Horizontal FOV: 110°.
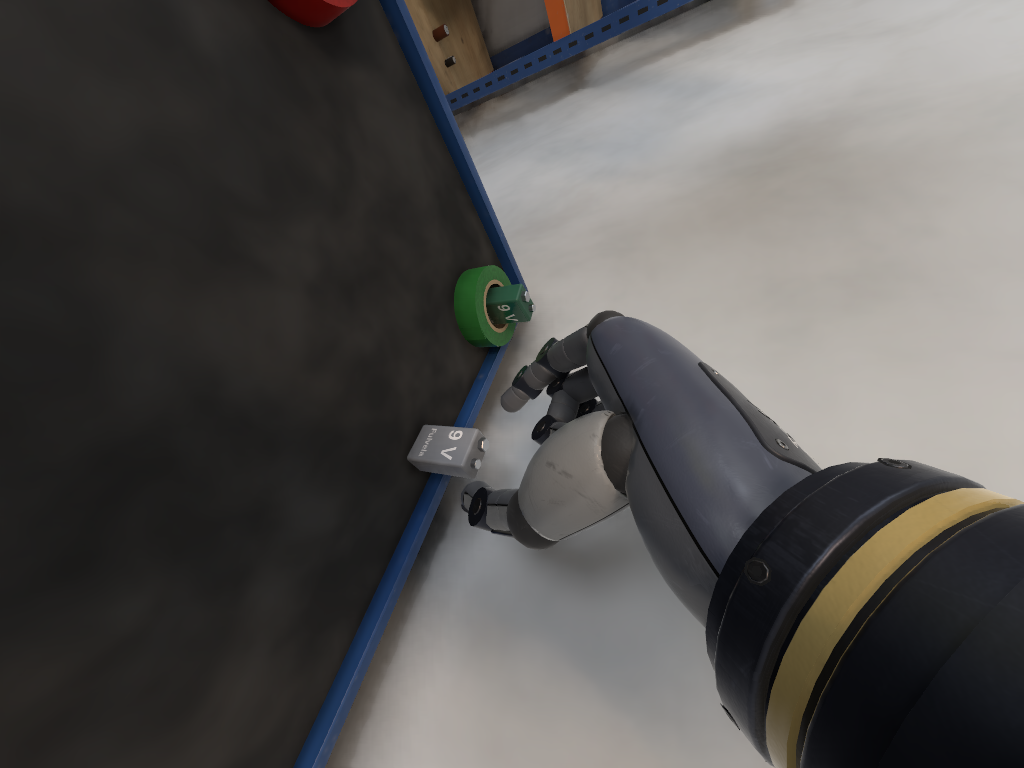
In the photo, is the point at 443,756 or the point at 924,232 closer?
the point at 443,756

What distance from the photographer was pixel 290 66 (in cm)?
16.1

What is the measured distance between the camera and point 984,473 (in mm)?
159

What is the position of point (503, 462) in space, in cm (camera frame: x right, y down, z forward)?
(-0.6, 5.7, 26.2)

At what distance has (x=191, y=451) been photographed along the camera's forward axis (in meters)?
0.130

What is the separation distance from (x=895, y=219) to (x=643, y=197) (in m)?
0.231

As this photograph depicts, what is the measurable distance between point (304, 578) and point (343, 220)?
175mm

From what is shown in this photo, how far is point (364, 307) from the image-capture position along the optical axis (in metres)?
0.195

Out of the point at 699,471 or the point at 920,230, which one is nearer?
the point at 699,471

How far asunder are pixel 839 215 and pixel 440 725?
1.454 feet

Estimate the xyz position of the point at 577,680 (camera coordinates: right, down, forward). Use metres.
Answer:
(0.031, 0.138, 0.167)

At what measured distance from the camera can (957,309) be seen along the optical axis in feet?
0.685

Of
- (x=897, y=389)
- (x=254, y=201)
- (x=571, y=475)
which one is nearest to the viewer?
(x=571, y=475)

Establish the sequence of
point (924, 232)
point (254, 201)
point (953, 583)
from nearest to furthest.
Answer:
point (953, 583), point (254, 201), point (924, 232)

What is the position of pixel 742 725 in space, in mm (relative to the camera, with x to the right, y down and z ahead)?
(38, 56, 59)

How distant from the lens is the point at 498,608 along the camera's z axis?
20.0 centimetres

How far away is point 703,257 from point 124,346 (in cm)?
37.5

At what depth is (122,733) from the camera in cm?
11.5

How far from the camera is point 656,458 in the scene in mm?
82

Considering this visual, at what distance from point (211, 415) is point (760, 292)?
1.118 ft

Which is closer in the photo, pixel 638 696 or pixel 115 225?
pixel 115 225

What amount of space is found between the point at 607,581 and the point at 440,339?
0.586 feet

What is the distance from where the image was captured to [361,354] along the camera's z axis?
0.635 feet
